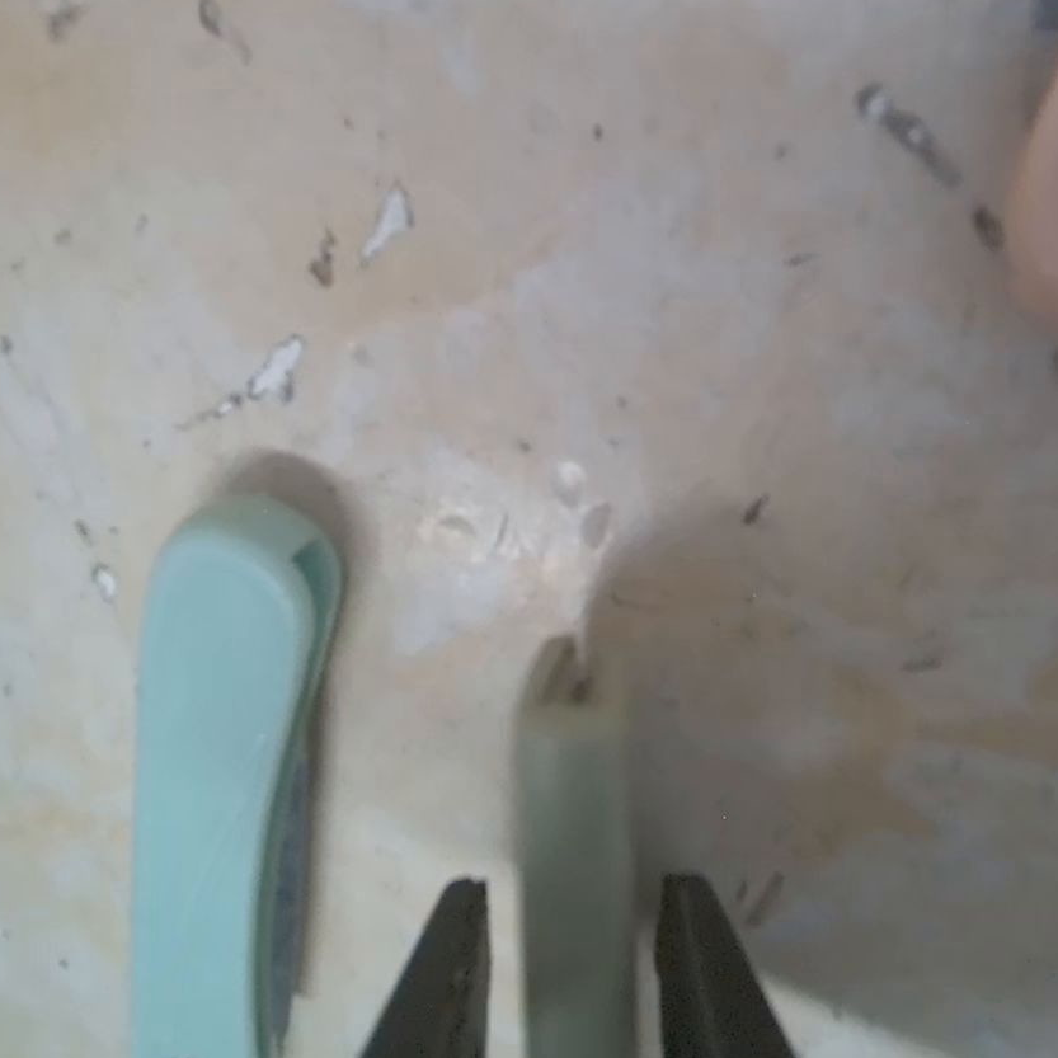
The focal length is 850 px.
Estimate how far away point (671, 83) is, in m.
0.073
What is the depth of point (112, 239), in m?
0.096
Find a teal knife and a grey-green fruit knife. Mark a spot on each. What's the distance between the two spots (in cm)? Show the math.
Teal knife: at (225, 816), depth ≈ 10.2 cm
Grey-green fruit knife: at (574, 790), depth ≈ 8.1 cm
Difference in the image plane ≈ 4.3 cm
Depth difference = 10.2 − 8.1 = 2.1 cm
Total distance = √(difference in the image plane² + depth difference²) = √(4.3² + 2.1²) = 4.8 cm
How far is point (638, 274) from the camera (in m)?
0.078
